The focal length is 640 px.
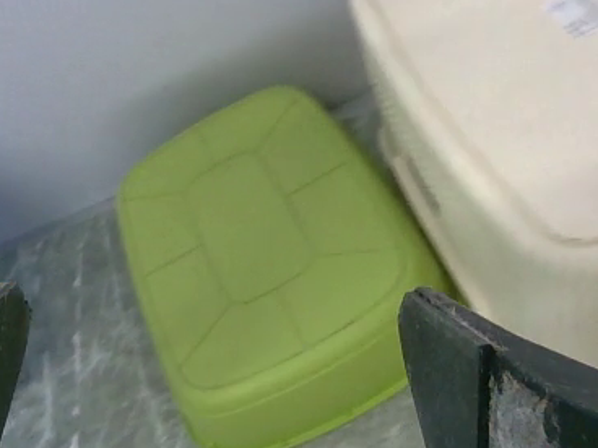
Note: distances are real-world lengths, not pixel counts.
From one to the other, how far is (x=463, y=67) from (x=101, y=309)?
45.1 cm

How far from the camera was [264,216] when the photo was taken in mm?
581

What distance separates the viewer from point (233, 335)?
20.55 inches

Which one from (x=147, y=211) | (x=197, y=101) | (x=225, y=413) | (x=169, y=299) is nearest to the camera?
(x=225, y=413)

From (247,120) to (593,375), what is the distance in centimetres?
58.2

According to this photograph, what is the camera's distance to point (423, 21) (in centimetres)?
48.7

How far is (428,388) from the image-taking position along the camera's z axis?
0.442ft

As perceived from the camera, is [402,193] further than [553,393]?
Yes

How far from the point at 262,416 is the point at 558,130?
0.980 ft

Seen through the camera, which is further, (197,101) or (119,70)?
(197,101)

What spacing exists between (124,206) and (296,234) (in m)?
0.201

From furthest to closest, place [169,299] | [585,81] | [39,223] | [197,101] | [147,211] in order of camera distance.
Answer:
[39,223], [197,101], [147,211], [169,299], [585,81]

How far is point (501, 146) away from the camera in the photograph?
15.86 inches

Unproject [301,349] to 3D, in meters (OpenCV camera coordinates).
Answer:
(0.001, 0.097, 0.497)

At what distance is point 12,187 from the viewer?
0.736 m

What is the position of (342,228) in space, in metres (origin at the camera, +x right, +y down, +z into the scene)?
(0.035, 0.003, 0.547)

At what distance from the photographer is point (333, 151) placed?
0.597 meters

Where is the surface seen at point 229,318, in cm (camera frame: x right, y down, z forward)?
(-5.8, 7.9, 53.1)

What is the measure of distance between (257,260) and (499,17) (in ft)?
0.878

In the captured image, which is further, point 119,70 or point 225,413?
point 119,70

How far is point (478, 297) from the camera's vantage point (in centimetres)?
51.6

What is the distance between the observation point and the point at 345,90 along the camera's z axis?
0.726 meters

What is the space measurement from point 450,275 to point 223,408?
8.44 inches
